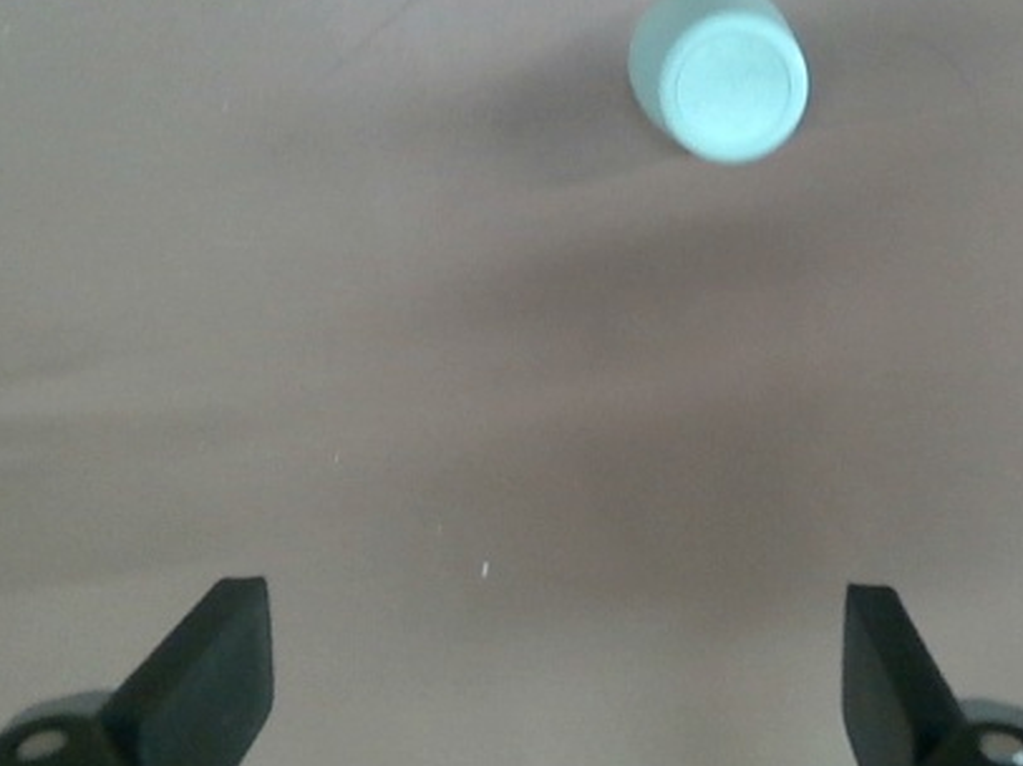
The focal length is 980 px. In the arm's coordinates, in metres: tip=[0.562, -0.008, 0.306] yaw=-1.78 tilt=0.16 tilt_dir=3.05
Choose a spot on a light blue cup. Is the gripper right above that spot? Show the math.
Light blue cup: at (716, 59)
Spot straight below the gripper: (588, 200)
Gap right in the picture ≈ 0.050 m
Gap up in the picture ≈ 0.073 m
Picture right, in the arm's axes = (cos(yaw), sin(yaw)) = (cos(-1.78), sin(-1.78)) = (-0.208, -0.978)
Picture up, in the arm's axes = (-sin(yaw), cos(yaw)) = (0.978, -0.208)
Move = gap right × picture right + gap up × picture up = 0.050 × (-0.208, -0.978) + 0.073 × (0.978, -0.208) = (0.061, -0.064) m
Target = tip + move = (0.562, -0.008) + (0.061, -0.064) = (0.623, -0.072) m
Length of the move = √(0.061² + (-0.064)²) = 0.088 m
Lined up (within 0.02 m)? 0.088 ≥ 0.02, so no
